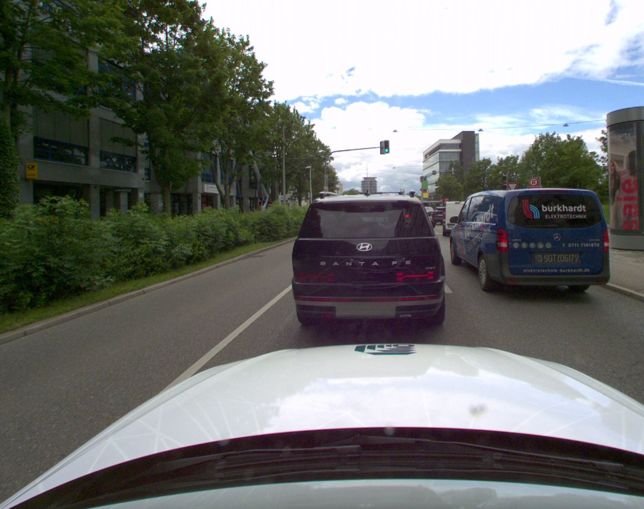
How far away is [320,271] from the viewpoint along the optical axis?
4.08m

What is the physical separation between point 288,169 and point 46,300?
3627 cm

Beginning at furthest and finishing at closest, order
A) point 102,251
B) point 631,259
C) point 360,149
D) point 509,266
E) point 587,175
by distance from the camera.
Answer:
point 587,175 > point 360,149 > point 631,259 > point 102,251 > point 509,266

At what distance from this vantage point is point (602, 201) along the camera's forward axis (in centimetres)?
509

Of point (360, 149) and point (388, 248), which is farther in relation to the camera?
point (360, 149)

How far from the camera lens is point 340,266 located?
3.93 meters

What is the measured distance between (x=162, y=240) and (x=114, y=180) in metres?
15.8

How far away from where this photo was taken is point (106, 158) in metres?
22.4

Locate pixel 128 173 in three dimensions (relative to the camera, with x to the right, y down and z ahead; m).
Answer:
(-11.50, -5.02, 24.05)

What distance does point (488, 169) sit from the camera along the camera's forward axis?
6031cm

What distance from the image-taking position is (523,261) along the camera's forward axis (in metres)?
5.36

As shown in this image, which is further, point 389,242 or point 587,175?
point 587,175

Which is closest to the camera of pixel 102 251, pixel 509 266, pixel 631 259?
pixel 509 266

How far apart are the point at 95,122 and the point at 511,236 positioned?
23.0m

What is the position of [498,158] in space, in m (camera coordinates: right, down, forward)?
(28.63, -15.16, 53.92)

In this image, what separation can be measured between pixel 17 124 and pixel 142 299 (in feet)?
30.2

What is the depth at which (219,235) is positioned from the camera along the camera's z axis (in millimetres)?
12652

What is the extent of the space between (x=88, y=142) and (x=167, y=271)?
49.1 ft

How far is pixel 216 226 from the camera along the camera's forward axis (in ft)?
42.5

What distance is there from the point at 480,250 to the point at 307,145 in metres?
41.8

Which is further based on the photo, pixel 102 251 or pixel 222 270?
pixel 222 270

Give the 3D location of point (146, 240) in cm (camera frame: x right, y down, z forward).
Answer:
(-410, -40, 962)

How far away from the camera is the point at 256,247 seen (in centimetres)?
1527
